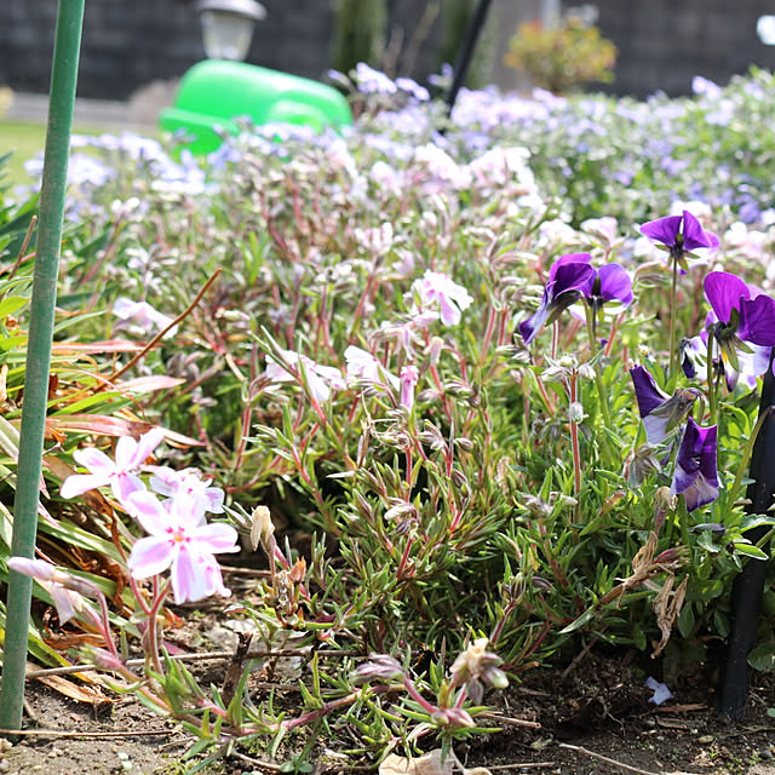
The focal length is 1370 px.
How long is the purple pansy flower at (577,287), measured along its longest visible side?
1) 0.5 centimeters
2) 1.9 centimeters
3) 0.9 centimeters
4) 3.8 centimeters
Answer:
4) 3.8 centimeters
